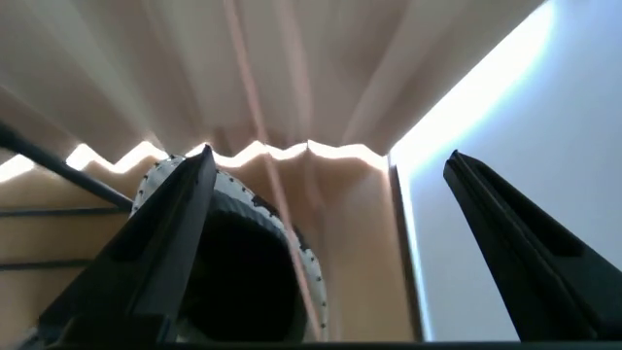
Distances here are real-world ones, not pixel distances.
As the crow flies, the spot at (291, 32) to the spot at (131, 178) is 67 centimetres.
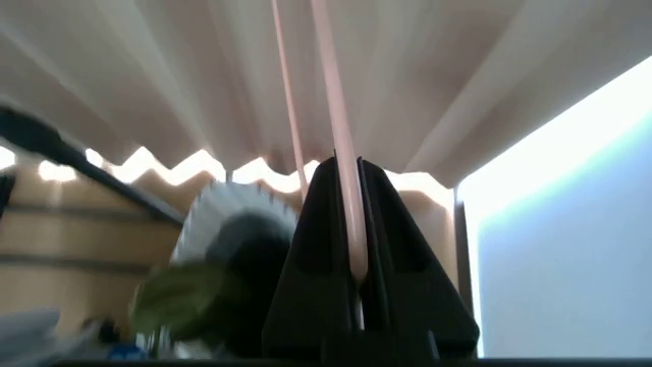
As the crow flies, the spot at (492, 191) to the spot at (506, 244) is 15 centimetres.
